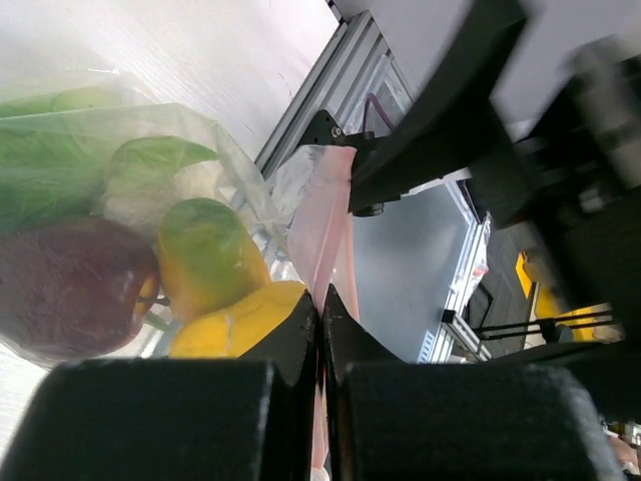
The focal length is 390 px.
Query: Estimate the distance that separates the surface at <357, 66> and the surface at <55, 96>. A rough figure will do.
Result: 42 cm.
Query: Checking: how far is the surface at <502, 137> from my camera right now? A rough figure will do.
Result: 18 cm.
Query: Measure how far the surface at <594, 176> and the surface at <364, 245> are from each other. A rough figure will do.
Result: 48 cm.
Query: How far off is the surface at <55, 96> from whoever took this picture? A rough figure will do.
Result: 31 cm.
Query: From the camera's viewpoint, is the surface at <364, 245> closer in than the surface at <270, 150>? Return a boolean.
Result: False
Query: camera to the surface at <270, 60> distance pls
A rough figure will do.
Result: 48 cm.
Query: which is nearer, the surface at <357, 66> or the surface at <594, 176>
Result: The surface at <594, 176>.
